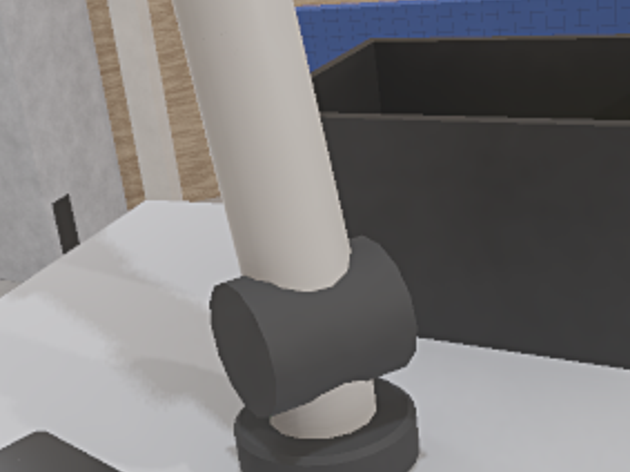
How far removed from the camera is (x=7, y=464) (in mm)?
855

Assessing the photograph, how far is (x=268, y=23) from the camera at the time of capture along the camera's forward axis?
73.5cm

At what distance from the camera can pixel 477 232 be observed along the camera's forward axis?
0.92 metres

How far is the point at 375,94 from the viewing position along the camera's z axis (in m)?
1.14

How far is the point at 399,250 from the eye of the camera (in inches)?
37.65

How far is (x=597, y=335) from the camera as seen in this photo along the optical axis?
89.9 cm

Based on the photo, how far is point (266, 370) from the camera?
75.2cm

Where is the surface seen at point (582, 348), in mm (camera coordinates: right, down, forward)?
(179, 78, 909)

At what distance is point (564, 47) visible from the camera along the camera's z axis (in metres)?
1.04

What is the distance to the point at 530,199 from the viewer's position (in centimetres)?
88.6
